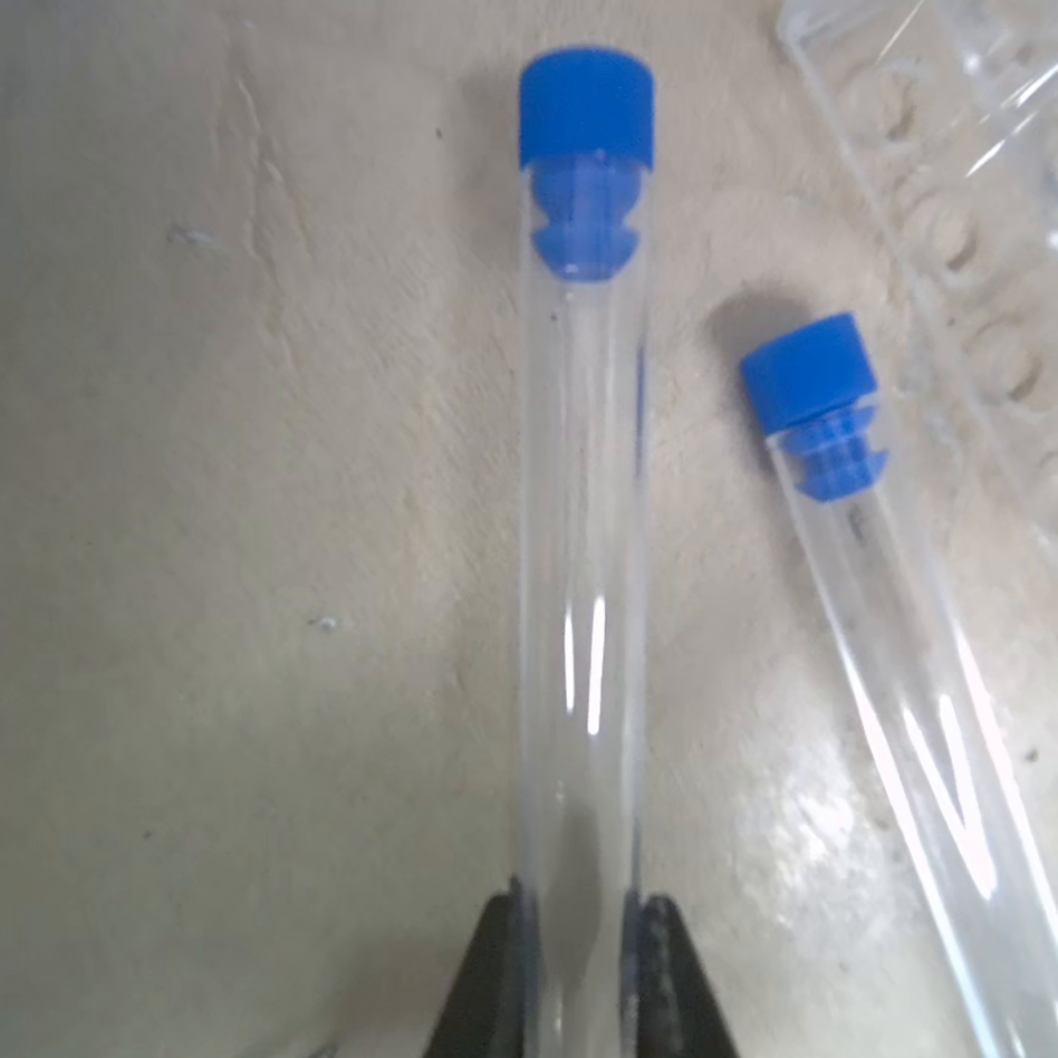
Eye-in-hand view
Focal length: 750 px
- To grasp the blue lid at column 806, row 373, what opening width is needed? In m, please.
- 0.010 meters
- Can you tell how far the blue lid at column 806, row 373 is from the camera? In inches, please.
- 3.7 inches
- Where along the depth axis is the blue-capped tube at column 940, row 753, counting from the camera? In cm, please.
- 10.7 centimeters
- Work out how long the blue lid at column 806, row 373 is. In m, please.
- 0.015 meters
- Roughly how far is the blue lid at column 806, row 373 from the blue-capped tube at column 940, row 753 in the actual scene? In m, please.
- 0.055 meters
